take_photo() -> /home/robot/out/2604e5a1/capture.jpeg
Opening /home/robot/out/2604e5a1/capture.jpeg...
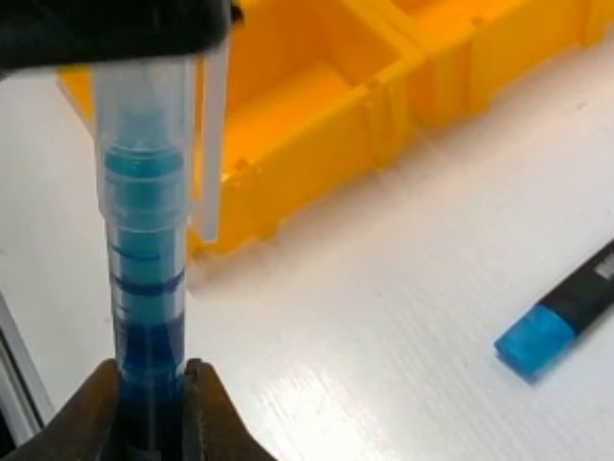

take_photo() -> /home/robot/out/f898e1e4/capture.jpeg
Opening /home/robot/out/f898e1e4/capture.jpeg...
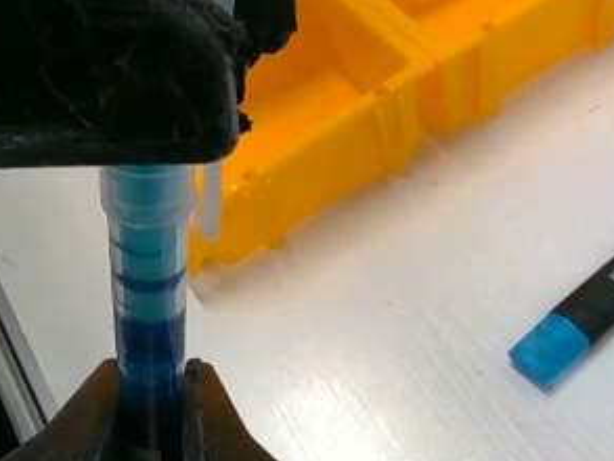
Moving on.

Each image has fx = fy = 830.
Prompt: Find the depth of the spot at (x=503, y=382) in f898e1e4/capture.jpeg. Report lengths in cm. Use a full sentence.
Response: The z-distance from the camera to the spot at (x=503, y=382) in f898e1e4/capture.jpeg is 44.9 cm.

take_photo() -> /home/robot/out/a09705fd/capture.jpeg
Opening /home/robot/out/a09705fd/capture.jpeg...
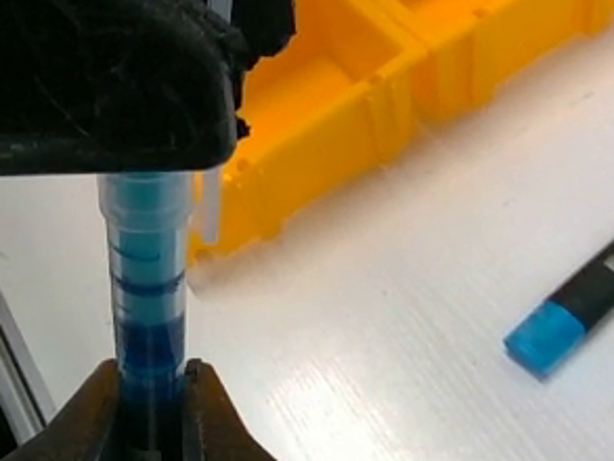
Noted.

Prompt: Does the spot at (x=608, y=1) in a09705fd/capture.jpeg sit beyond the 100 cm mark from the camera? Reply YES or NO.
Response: NO

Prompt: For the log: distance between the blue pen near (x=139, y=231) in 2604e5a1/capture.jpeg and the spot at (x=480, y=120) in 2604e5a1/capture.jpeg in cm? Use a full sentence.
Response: The estimated distance from the spot at (x=480, y=120) in 2604e5a1/capture.jpeg to the blue pen near (x=139, y=231) in 2604e5a1/capture.jpeg is 47.8 cm.

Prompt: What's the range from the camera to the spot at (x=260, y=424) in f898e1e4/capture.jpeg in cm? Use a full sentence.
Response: The spot at (x=260, y=424) in f898e1e4/capture.jpeg appears at a camera distance of 45.7 cm.

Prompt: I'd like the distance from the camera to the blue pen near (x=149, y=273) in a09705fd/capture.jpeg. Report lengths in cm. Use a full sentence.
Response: The depth at the blue pen near (x=149, y=273) in a09705fd/capture.jpeg is 10.2 cm.

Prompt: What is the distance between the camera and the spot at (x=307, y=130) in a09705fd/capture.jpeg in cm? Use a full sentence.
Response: The distance from the camera to the spot at (x=307, y=130) in a09705fd/capture.jpeg comes out to 46.2 cm.

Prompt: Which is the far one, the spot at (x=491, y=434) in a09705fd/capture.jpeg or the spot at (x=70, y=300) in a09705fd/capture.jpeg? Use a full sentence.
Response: In terms of distance to the camera, between the spot at (x=491, y=434) in a09705fd/capture.jpeg and the spot at (x=70, y=300) in a09705fd/capture.jpeg the larger belongs to the spot at (x=70, y=300) in a09705fd/capture.jpeg.

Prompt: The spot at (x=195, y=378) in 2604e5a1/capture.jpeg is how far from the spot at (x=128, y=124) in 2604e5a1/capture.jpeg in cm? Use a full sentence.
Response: The estimated distance from the spot at (x=195, y=378) in 2604e5a1/capture.jpeg to the spot at (x=128, y=124) in 2604e5a1/capture.jpeg is 5.6 cm.

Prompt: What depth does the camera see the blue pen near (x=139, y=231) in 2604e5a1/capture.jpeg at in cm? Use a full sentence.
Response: Relative to the camera, the blue pen near (x=139, y=231) in 2604e5a1/capture.jpeg sits at a depth of 9.5 cm.

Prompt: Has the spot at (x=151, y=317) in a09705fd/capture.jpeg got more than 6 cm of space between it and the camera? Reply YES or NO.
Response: YES

